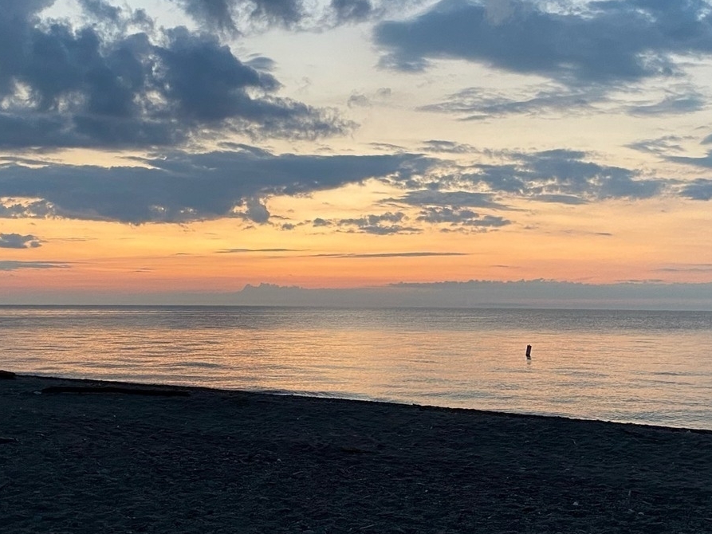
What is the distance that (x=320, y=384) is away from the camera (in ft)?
130

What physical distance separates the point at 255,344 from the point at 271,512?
67.4 m

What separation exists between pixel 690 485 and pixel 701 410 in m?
20.2

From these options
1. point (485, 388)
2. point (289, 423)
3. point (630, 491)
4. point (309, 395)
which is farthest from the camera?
point (485, 388)

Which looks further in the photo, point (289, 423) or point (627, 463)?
point (289, 423)

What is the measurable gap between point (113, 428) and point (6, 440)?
276 cm

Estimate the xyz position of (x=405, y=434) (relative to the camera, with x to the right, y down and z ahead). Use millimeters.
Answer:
(1109, 3855, 20111)

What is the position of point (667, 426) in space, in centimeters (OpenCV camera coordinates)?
(857, 441, 2452)

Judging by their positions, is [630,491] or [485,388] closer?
[630,491]

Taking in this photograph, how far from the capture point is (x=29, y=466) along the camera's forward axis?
14349mm

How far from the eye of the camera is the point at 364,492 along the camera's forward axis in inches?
542

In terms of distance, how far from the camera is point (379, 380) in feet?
140

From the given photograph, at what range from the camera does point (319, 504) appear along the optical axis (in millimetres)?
12775

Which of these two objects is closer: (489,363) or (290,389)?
(290,389)

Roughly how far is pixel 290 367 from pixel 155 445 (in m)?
33.0

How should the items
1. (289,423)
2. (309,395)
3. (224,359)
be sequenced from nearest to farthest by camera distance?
1. (289,423)
2. (309,395)
3. (224,359)

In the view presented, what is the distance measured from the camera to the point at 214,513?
1196 cm

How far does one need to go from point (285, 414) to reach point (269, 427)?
7.79 ft

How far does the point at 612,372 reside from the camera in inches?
2062

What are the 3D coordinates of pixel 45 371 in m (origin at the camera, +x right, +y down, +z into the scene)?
(-15.44, 5.19, 42.45)

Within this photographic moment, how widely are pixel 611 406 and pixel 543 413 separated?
453 centimetres

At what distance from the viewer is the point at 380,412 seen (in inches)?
936

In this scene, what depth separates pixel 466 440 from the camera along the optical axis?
63.6 feet
